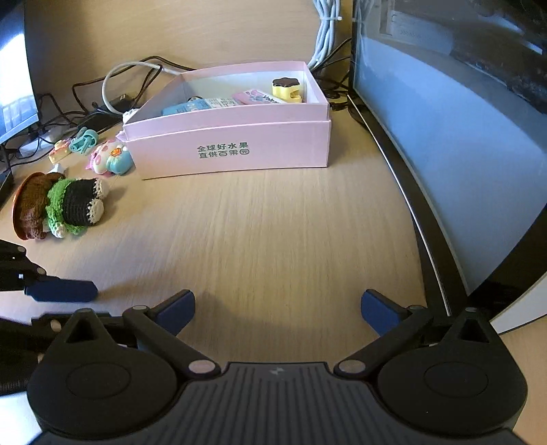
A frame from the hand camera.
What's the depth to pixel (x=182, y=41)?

353 mm

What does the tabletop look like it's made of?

It looks like light wood or a wood-grain laminate.

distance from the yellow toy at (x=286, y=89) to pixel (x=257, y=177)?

167 mm

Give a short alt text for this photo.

Gripper's view of a pink bin and small toys on a table

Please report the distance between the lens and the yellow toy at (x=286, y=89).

332 mm

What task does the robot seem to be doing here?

Tidying small items into a box

